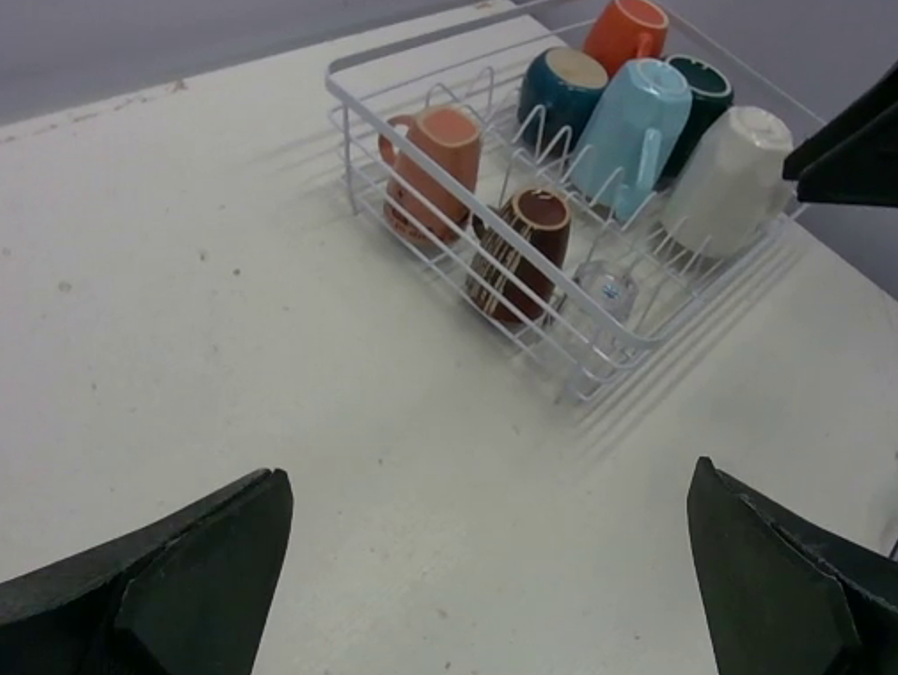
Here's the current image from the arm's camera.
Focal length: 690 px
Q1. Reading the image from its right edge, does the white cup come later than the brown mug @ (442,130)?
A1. no

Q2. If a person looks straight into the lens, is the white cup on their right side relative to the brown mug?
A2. no

